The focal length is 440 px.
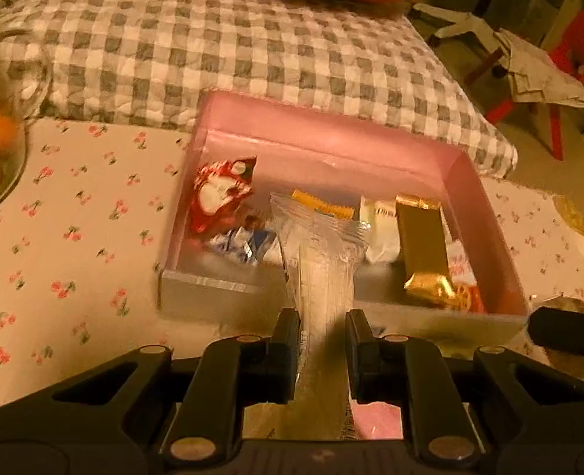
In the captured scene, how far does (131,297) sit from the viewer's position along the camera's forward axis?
0.902 ft

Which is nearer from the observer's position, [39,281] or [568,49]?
[39,281]

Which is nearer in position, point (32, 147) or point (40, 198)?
point (40, 198)

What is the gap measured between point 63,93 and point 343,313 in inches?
13.08

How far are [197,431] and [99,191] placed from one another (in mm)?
300

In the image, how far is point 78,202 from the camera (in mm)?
310

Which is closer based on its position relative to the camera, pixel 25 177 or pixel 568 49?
pixel 25 177

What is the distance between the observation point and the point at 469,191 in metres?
0.390

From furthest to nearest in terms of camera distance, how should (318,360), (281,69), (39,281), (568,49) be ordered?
(568,49), (281,69), (39,281), (318,360)

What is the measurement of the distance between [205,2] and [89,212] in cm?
26.8

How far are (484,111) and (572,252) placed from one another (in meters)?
1.082

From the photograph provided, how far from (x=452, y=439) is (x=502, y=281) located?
29.7 centimetres

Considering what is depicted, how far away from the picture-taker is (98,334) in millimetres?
253

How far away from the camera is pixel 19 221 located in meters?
0.286

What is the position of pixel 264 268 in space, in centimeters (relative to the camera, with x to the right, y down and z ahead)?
(-1.9, 2.2, 30.8)

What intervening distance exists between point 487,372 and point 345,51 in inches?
16.10

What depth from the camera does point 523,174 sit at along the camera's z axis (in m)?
1.161

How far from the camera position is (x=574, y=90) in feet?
3.478

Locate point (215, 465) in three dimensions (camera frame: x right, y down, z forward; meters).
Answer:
(-0.012, 0.034, 0.058)

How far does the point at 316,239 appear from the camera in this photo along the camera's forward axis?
0.588 feet

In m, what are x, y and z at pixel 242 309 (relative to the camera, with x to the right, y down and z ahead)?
(-0.030, 0.043, 0.260)

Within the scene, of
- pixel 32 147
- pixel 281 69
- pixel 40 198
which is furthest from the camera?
pixel 281 69

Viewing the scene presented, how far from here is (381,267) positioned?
33.5 centimetres
